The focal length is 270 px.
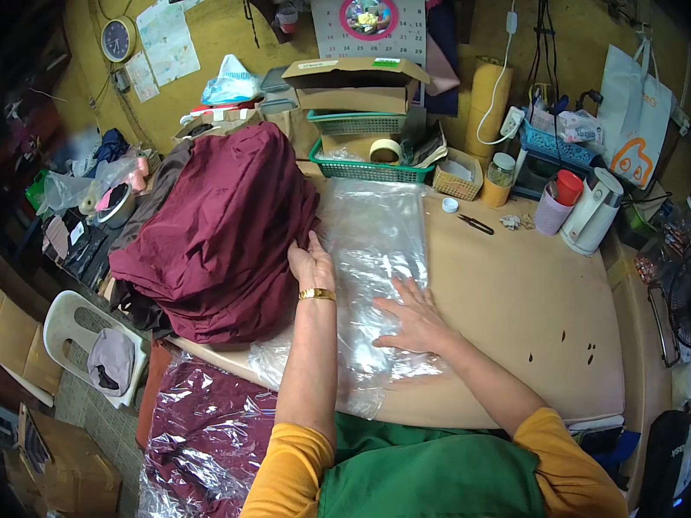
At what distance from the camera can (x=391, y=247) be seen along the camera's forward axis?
566mm

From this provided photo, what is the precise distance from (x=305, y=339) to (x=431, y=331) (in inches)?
7.82

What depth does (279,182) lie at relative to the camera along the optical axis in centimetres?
43.5

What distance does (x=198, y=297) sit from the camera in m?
0.39

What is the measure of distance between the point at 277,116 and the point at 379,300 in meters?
0.56

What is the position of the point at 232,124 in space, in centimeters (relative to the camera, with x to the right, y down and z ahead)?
(-35.5, -42.1, 69.9)

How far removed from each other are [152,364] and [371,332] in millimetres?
629

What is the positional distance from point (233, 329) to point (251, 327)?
3.1 centimetres

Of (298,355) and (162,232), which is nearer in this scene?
(298,355)

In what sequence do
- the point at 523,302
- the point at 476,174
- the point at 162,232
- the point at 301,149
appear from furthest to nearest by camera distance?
the point at 301,149 → the point at 476,174 → the point at 523,302 → the point at 162,232

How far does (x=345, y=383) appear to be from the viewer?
0.42 m

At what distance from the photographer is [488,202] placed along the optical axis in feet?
2.08

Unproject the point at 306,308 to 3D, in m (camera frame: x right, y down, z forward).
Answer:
(-0.057, 0.072, 0.377)

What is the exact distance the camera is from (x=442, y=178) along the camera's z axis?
620 mm

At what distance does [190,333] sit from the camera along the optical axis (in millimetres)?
417

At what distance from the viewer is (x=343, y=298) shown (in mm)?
512

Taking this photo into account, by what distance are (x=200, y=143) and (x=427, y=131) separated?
615 millimetres

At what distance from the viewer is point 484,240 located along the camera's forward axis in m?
0.57

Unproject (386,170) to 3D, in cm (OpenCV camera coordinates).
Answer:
(10.6, -23.2, 66.2)

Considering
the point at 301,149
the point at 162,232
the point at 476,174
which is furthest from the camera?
the point at 301,149

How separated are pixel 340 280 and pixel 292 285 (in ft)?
0.38

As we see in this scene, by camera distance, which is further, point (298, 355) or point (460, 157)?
point (460, 157)

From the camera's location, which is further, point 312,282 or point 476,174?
point 476,174
